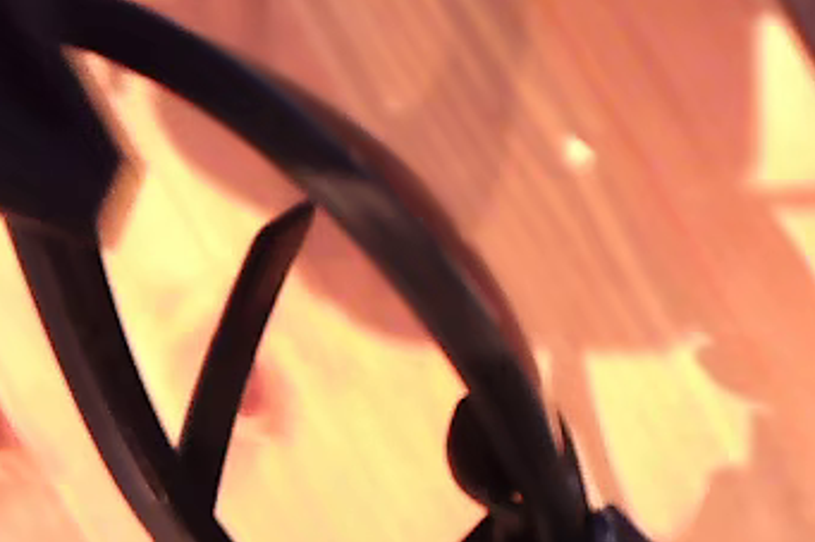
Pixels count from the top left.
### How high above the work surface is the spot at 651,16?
About 0.0cm

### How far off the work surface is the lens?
About 20.9cm

